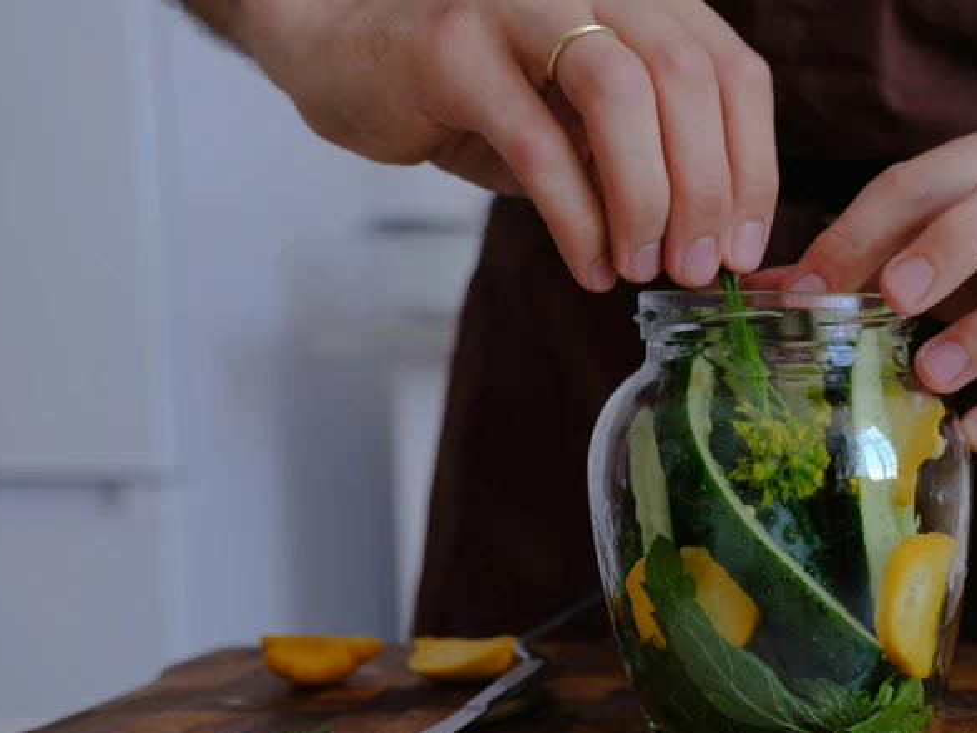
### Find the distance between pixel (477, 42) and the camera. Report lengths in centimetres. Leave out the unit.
76.3

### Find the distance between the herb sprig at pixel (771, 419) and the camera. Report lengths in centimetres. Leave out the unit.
69.1

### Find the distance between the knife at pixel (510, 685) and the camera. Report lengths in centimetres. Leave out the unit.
79.3

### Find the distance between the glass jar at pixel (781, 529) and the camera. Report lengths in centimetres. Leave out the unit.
68.1

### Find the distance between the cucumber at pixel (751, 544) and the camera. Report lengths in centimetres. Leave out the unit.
67.7

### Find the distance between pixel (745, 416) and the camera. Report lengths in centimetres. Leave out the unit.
69.0

